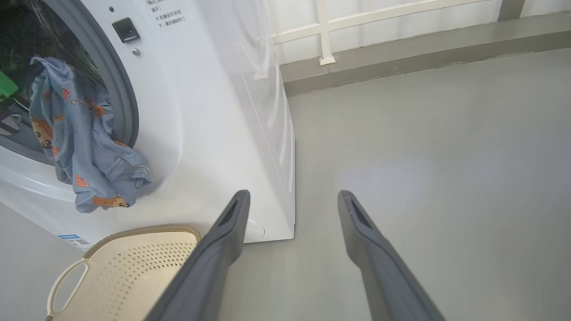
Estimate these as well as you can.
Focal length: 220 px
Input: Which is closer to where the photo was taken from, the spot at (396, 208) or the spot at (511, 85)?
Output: spot at (396, 208)
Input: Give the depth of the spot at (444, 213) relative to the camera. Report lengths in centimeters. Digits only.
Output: 41.6
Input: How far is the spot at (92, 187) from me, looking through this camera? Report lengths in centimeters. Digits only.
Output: 29.6
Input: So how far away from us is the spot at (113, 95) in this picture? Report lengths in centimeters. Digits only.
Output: 26.9
